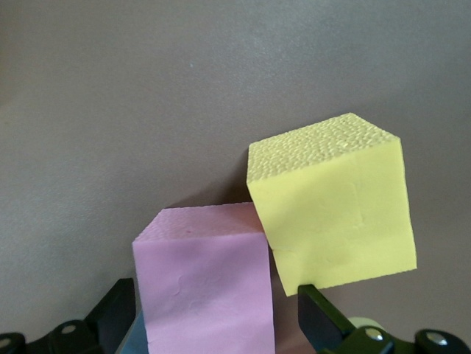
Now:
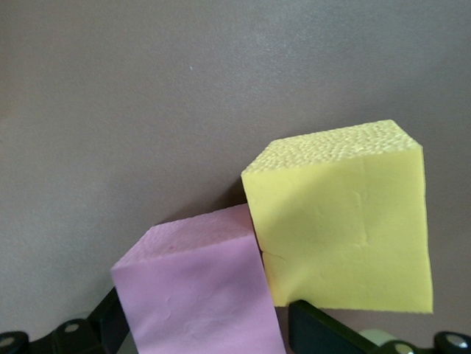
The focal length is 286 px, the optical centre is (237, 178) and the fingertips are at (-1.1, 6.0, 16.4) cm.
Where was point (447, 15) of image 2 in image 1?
[429, 32]
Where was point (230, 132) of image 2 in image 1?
[225, 127]
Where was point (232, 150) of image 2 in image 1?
[226, 144]
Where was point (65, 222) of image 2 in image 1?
[64, 203]
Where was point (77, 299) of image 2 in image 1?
[72, 277]
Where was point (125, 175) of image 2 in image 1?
[124, 162]
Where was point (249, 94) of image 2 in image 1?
[244, 93]
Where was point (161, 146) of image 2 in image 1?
[159, 137]
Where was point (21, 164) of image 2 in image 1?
[24, 145]
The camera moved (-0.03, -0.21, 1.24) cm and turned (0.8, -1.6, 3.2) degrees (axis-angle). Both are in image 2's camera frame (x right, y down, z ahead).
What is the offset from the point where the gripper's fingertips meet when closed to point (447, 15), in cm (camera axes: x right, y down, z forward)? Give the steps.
Match in image 1: (429, 32)
Lens distortion: small
Without the rotation = (429, 32) rotated by (-0.8, 1.6, -3.2) degrees = (431, 23)
Parallax in x = 431 - 447 = -16 px
Pixels from centre = 431 - 237 = 194 px
Depth = (focal length * move right - pixels from centre * move ahead) / parallax = (286 * (-0.03) - 194 * 1.24) / (-16) = (-8.58 - 240.56) / (-16) = -249.14 / (-16) = 15.6 cm
Right of the camera: about 11.6 cm
Down from the camera: about -9.0 cm
Offset = (right, down, depth) - fingertips = (11.6, -9.0, 15.6) - (-1.1, 6.0, 16.4) = (12.7, -15.0, -0.8) cm
Between the fingers? no
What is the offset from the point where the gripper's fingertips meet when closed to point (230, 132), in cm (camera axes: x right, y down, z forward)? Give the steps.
Match in image 1: (225, 127)
Lens distortion: small
Without the rotation = (225, 127) rotated by (-0.8, 1.6, -3.2) degrees = (230, 132)
Parallax in x = 230 - 230 = 0 px, too small to triangulate
Depth by eye: about 16.3 cm
Right of the camera = (x - centre x) * depth / focal length = (230 - 237) * 16.3 / 286 = -0.4 cm
Down from the camera = (y - centre y) * depth / focal length = (132 - 178) * 16.3 / 286 = -2.6 cm
Offset = (right, down, depth) - fingertips = (-0.4, -2.6, 16.3) - (-1.1, 6.0, 16.4) = (0.7, -8.6, -0.1) cm
Between the fingers? no
